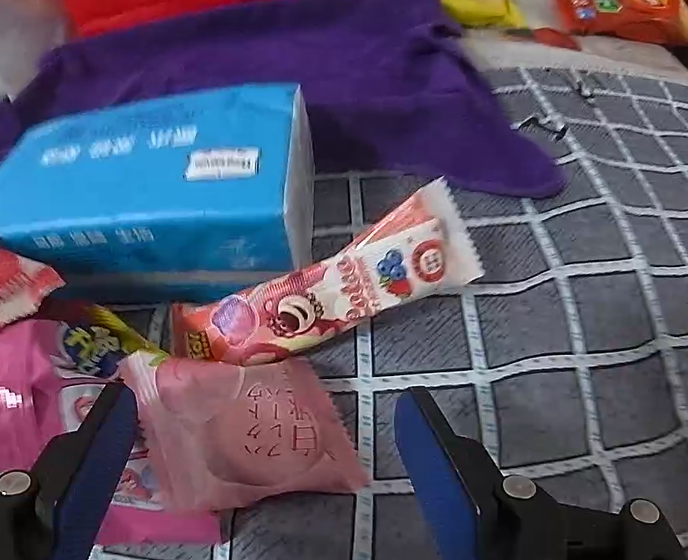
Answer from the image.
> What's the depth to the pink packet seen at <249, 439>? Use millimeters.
about 134mm
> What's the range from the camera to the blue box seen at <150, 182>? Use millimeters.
about 167mm
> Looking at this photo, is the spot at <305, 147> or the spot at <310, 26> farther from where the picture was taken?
the spot at <310, 26>
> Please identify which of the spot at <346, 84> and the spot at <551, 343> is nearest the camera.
the spot at <551, 343>
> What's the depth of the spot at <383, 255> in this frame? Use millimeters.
about 170mm
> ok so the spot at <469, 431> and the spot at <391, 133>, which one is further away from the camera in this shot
the spot at <391, 133>
